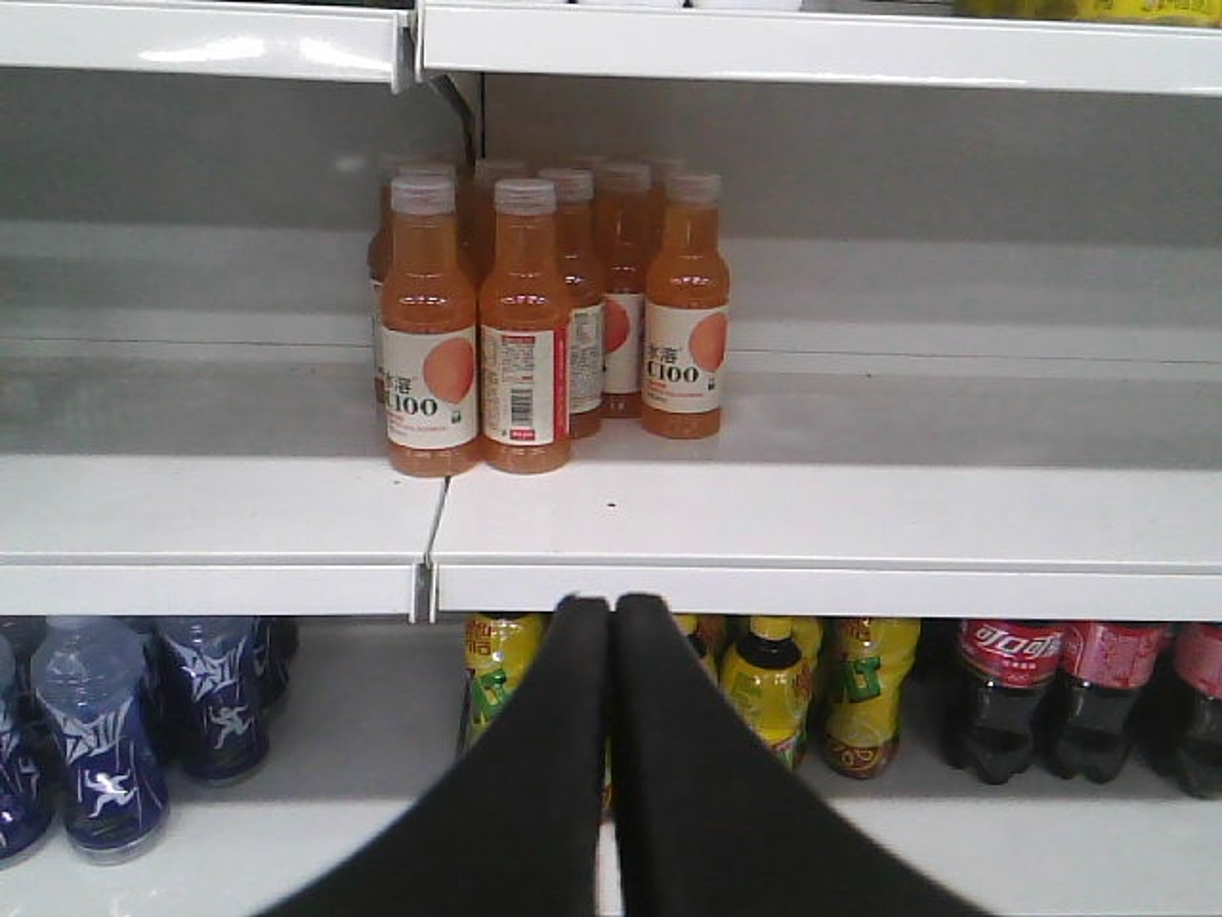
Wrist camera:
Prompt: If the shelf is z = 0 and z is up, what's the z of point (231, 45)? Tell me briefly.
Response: Its height is 27.9 centimeters.

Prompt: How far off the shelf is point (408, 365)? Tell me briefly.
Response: Its height is 8.2 centimeters.

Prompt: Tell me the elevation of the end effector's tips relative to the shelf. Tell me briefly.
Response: The drop is 22.8 centimeters.

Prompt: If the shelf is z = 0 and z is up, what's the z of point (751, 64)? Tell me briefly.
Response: It's 28.0 centimeters up.

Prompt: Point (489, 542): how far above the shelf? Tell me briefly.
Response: Its height is 0.0 centimeters.

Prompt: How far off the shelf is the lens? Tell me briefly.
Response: It's 30.5 centimeters up.

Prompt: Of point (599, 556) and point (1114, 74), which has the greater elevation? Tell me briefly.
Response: It's point (1114, 74).

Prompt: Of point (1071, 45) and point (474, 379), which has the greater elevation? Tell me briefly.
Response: Point (1071, 45) is higher.

